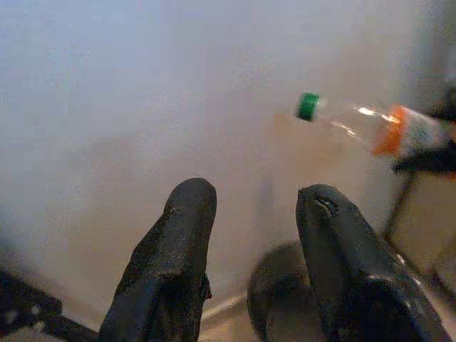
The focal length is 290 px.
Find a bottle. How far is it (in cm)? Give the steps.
Position in the image: (400, 131)
Endpoints: (368, 149), (374, 108)
Apparent size = sqrt((374 - 368)^2 + (149 - 108)^2) = 41 px
True size: about 4.4 cm
Depth = focal length * true size / apparent size = 290 * 4.4 / 41 = 31.1 cm
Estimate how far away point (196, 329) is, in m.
0.074
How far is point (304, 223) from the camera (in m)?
0.092
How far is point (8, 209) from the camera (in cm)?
33.7
